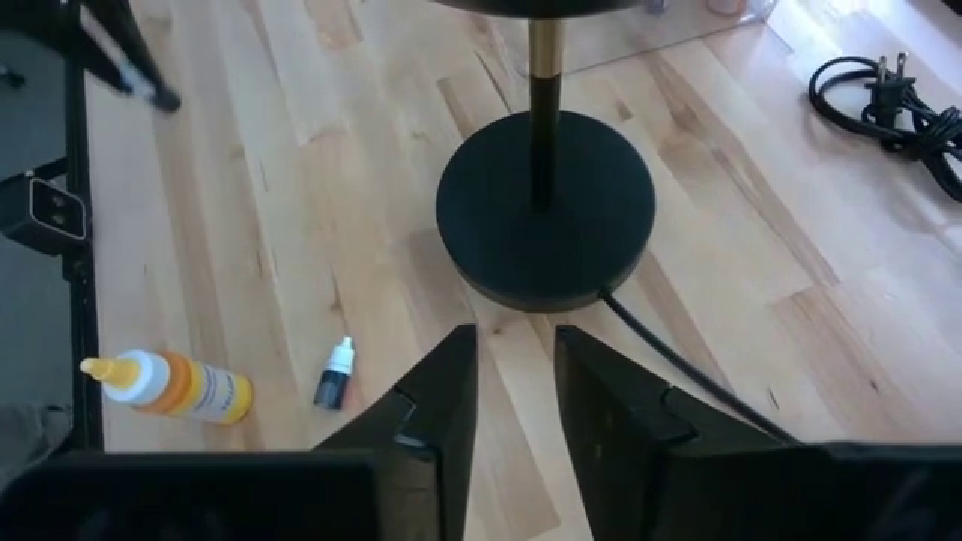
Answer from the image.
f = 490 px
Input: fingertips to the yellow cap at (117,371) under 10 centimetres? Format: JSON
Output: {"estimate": false}
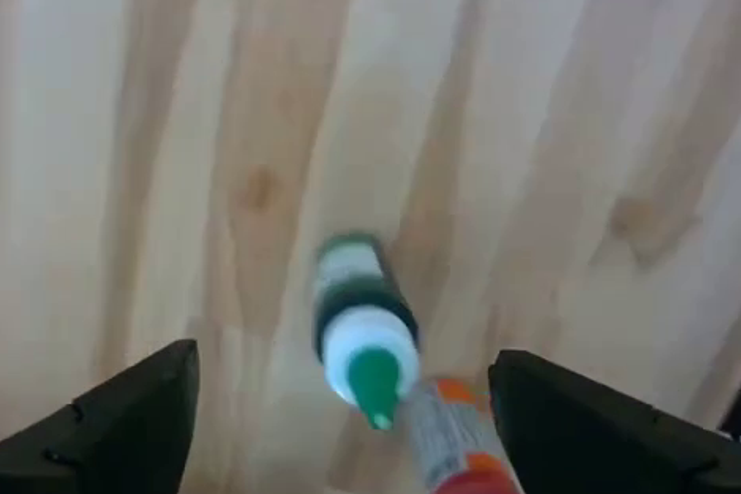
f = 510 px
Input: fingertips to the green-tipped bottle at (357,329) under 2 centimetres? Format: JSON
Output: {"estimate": false}
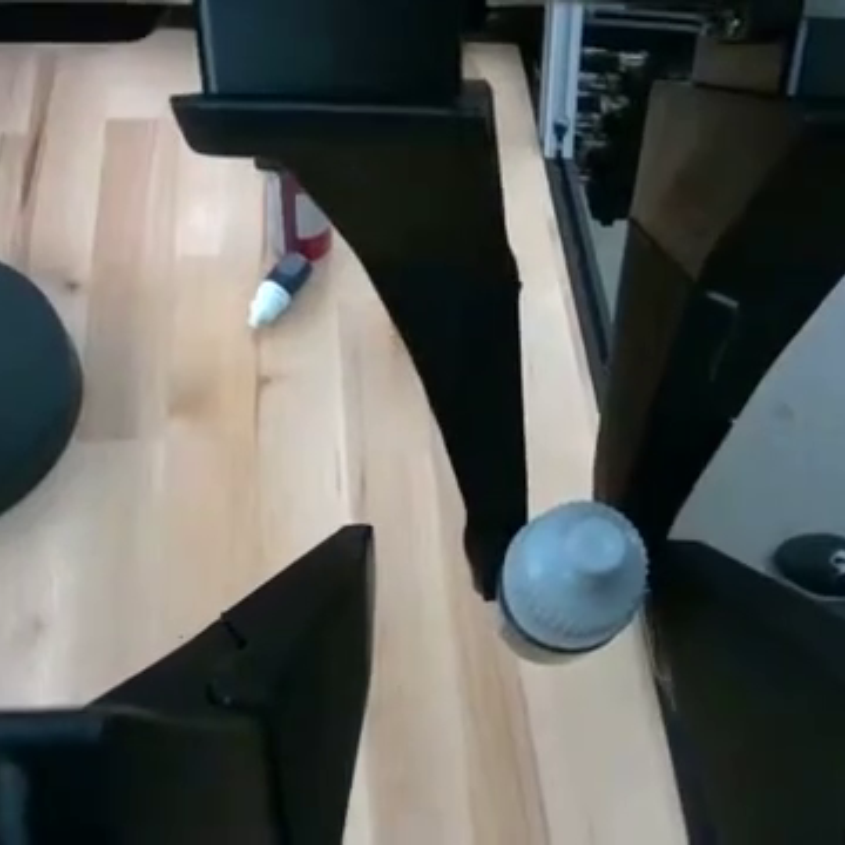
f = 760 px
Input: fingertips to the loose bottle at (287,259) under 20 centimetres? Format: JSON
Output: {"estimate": false}
